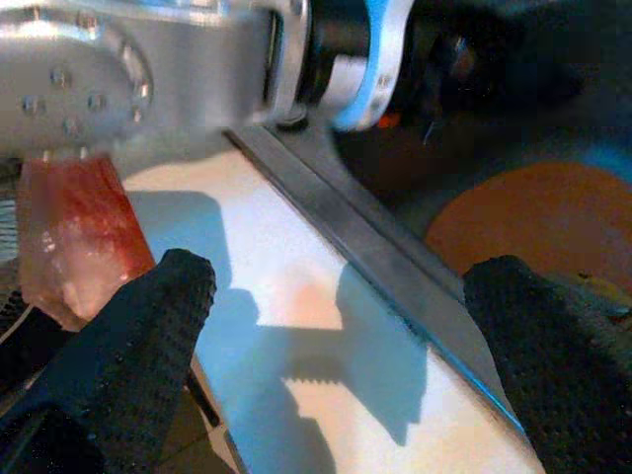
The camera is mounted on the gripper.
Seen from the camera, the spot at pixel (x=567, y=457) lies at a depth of 66 mm.
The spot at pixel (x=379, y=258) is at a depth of 164 mm.
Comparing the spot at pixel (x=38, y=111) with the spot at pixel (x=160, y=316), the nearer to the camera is the spot at pixel (x=160, y=316).
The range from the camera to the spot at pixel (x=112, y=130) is 131 mm.
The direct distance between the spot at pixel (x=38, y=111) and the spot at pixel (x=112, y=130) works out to 21 mm.
